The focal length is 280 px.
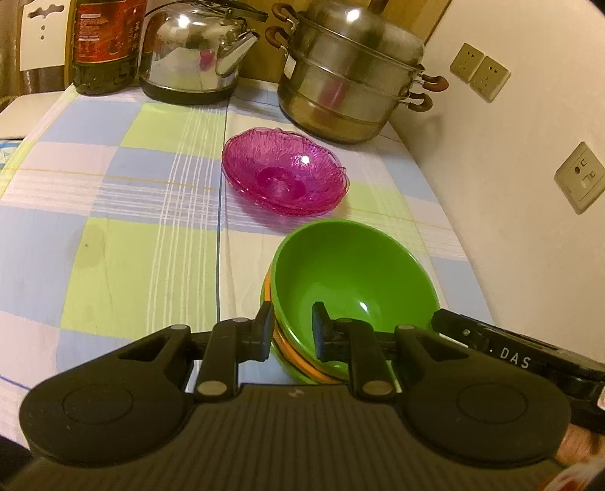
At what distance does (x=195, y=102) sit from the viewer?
1.644 feet

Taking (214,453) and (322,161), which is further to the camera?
(322,161)

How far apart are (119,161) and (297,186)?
0.29 meters

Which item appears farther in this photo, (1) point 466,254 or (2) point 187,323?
(1) point 466,254

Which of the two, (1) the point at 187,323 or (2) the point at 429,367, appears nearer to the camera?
(2) the point at 429,367

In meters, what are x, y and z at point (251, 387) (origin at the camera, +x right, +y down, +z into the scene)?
(-0.011, 0.036, 0.061)

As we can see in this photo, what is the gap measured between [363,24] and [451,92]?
311mm

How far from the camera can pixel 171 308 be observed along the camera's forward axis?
274 millimetres

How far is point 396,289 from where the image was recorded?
0.24 metres

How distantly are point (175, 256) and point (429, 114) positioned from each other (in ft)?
2.21

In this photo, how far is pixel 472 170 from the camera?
505 mm

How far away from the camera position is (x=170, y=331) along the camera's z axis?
89 mm

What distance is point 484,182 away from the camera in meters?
0.47

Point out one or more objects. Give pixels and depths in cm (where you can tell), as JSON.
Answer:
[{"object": "pink glass bowl", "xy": [284, 174]}, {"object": "oil bottle", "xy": [106, 45], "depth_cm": 35.1}, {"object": "steel steamer pot", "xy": [351, 76], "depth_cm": 44.3}, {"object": "steel kettle", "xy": [193, 56], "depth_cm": 42.6}, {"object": "green bowl", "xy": [351, 272], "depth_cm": 25.0}]

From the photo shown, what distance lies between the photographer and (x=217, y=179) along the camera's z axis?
16.13 inches

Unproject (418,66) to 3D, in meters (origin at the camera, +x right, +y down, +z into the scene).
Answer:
(0.250, -0.349, 0.453)

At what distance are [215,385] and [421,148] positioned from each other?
2.432 ft

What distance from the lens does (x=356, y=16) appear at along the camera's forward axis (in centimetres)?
37.5
